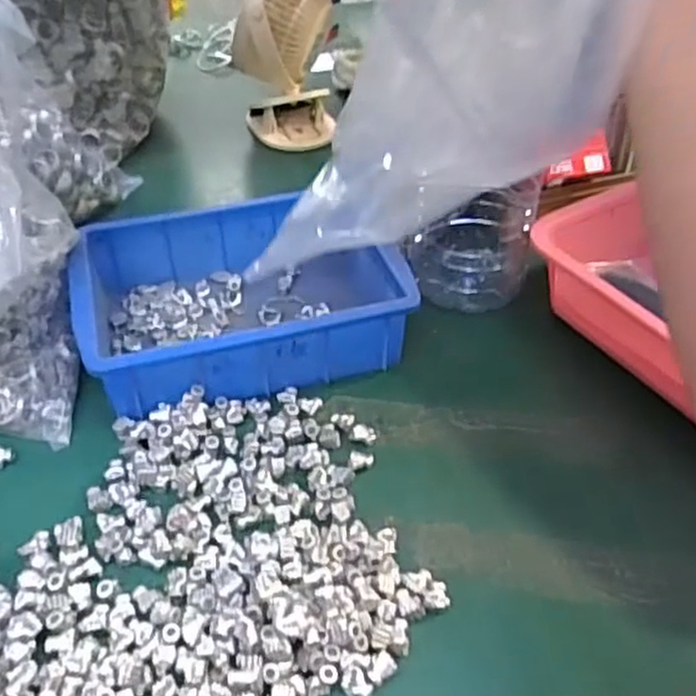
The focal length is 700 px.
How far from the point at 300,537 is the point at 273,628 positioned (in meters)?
0.06

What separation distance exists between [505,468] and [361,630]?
16.4 cm

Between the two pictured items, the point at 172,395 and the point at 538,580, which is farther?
the point at 172,395

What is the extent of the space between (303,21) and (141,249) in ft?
1.09

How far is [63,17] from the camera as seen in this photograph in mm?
722

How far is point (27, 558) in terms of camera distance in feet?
1.40

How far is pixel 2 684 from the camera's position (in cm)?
36.5

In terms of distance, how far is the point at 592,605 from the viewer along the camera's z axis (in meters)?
0.41

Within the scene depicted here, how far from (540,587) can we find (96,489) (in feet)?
0.95

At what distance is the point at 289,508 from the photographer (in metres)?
0.45

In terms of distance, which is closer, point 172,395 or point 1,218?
point 1,218

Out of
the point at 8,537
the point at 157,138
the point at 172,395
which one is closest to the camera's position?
the point at 8,537

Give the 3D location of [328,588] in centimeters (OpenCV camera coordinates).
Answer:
(-1.1, 13.4, 39.2)

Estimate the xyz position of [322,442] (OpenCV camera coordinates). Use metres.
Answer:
(-0.018, 0.067, 0.499)

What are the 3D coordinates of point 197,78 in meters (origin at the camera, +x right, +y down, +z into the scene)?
(-0.212, -0.380, 0.992)

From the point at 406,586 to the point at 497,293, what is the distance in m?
0.28

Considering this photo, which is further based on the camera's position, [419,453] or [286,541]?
[419,453]

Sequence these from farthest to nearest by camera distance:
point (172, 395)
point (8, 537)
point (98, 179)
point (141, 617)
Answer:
point (98, 179) → point (172, 395) → point (8, 537) → point (141, 617)

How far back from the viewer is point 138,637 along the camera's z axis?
391 millimetres

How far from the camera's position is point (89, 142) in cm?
76.9

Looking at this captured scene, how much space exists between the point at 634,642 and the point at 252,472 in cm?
25.2

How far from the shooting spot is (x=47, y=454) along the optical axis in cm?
49.9

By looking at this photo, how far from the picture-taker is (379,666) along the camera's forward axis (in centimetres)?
38.3
